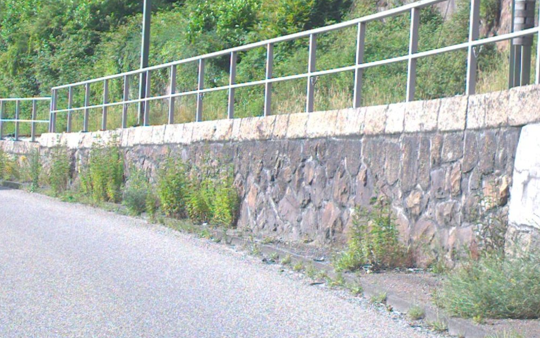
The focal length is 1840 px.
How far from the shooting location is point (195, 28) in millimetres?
61787

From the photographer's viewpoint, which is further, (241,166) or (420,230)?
(241,166)

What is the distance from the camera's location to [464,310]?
1340 centimetres

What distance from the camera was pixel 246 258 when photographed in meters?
20.8

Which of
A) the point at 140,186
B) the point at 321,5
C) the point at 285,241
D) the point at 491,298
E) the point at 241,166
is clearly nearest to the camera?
the point at 491,298

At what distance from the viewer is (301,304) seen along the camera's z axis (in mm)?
15751

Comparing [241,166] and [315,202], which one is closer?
[315,202]

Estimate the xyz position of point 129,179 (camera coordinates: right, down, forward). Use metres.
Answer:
(-2.49, 0.19, 32.56)

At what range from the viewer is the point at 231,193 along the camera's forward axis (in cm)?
2572

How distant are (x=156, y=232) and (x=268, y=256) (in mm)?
4855

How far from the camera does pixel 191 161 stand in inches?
1072

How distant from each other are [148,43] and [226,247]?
144ft

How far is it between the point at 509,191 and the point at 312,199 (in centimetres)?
729

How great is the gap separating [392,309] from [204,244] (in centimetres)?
834

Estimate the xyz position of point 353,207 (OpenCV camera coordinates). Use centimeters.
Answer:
(95, 44, 2091)

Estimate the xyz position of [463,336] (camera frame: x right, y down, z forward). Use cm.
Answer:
(139, 120, 1325)

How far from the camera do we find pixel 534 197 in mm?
14792

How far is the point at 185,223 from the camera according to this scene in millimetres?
26615

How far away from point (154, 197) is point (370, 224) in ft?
37.8

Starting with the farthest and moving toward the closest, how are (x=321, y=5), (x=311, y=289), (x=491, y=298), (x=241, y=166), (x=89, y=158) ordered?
(x=321, y=5) → (x=89, y=158) → (x=241, y=166) → (x=311, y=289) → (x=491, y=298)

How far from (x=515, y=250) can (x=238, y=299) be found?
2589mm

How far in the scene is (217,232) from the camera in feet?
80.6

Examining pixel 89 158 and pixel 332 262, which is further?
pixel 89 158
